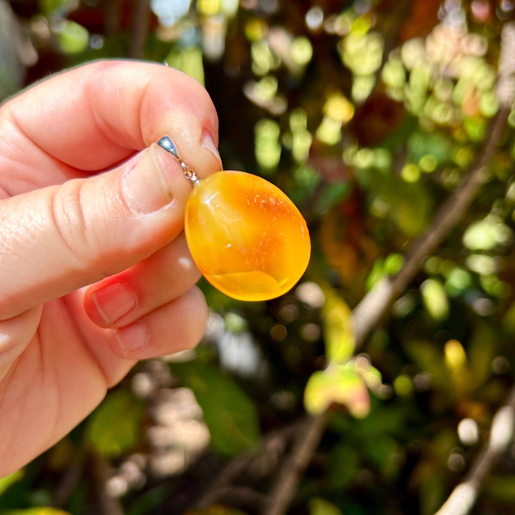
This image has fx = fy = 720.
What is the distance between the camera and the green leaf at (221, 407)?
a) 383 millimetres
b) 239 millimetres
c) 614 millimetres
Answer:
a
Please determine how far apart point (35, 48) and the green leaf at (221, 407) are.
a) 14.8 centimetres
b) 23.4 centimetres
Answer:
b
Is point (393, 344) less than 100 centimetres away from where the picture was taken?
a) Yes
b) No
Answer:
a
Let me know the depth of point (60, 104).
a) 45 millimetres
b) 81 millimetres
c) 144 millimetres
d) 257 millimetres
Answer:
d
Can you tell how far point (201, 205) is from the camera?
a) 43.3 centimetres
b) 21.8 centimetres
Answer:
b
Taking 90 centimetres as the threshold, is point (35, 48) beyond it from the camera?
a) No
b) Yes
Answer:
a
